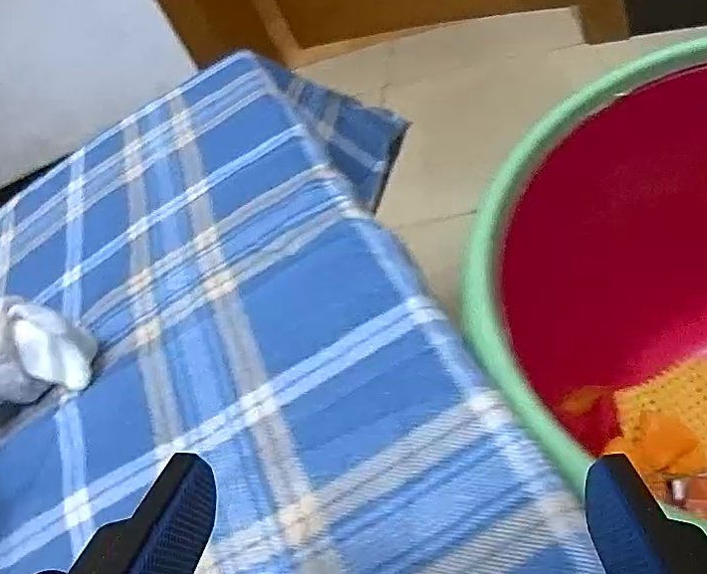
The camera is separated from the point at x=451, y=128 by 120.5 cm.
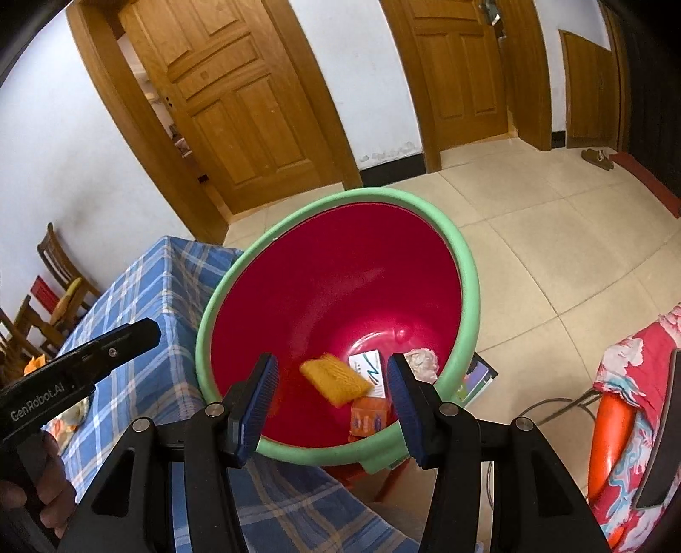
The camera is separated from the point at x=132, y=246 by 128.7 cm.
